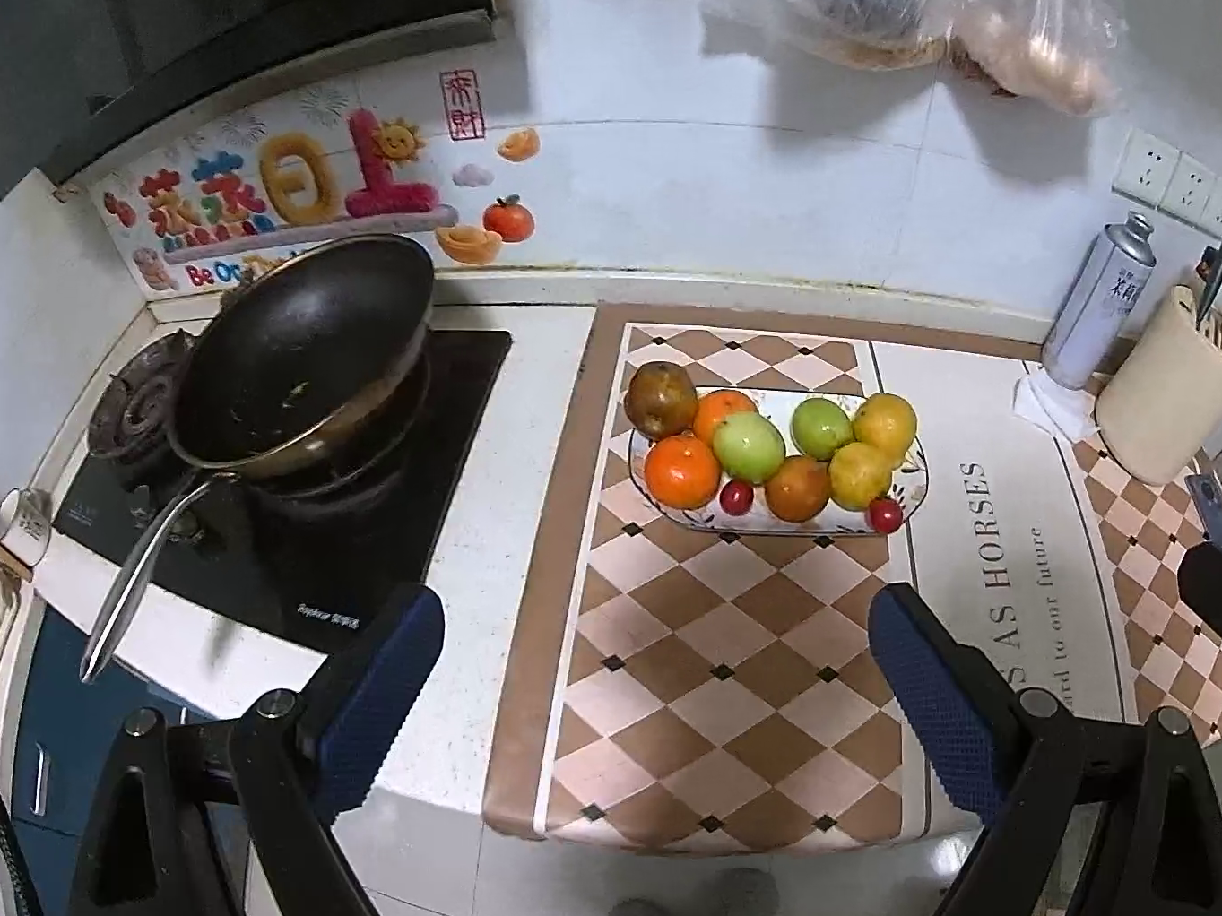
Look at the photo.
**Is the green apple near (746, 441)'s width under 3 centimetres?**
no

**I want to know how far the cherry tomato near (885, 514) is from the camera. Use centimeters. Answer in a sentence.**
It's roughly 41.3 centimetres from the lens.

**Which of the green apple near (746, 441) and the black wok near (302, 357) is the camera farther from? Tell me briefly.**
Farther: the black wok

